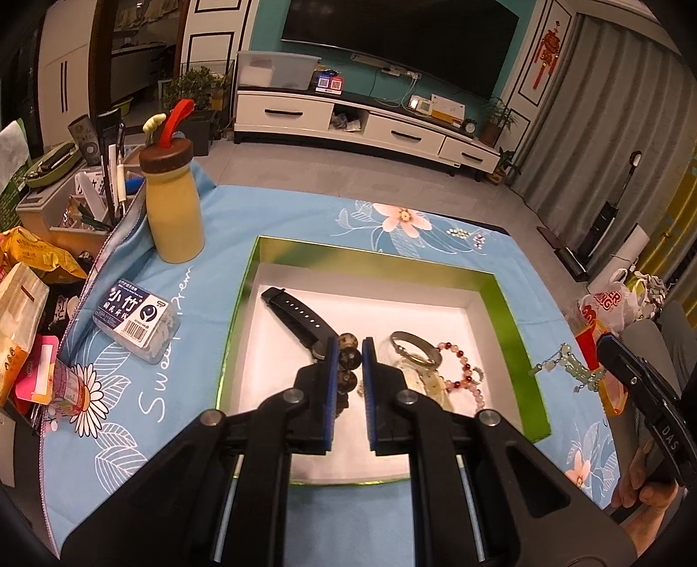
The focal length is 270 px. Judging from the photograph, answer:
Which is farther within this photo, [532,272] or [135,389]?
[532,272]

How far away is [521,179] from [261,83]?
2.50 metres

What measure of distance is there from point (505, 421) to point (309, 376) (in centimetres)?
6.9

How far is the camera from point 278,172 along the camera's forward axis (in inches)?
53.33

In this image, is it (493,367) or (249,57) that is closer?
(493,367)

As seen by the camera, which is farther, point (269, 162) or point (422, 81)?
point (422, 81)

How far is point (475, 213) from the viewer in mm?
1634

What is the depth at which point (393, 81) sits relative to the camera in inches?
61.80

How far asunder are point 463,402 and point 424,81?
7.001 ft

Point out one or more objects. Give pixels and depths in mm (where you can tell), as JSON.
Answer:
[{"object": "watch strap", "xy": [296, 316], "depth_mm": 245}, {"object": "jade bracelet", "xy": [570, 366]}, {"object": "green box", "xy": [507, 331], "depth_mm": 256}]

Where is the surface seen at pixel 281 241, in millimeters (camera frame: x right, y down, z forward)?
(-63, -33, 245)

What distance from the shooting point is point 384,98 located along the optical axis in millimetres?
1673

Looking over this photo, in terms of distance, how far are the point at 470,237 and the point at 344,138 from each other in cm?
141.2

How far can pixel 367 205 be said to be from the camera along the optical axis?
17.55 inches

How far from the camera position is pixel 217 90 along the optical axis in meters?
1.25

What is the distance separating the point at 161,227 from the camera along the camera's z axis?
242 millimetres

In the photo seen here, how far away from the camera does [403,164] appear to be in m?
1.84

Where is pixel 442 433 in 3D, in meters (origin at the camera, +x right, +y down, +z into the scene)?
(0.026, 0.043, 0.061)
